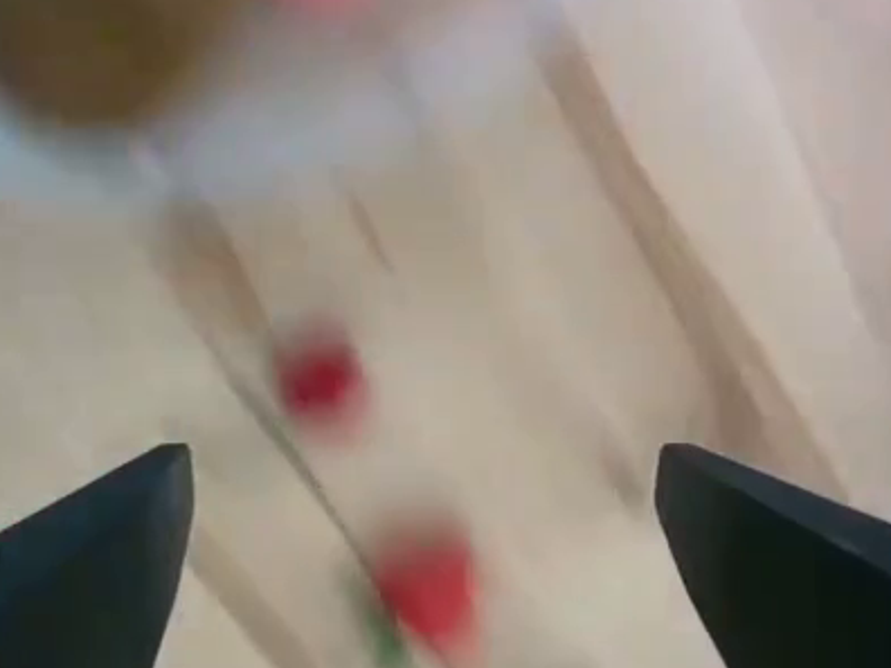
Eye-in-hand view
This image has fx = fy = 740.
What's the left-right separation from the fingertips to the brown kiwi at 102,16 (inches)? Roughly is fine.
left: 3in
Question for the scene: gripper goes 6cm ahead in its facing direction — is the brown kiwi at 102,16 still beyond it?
yes
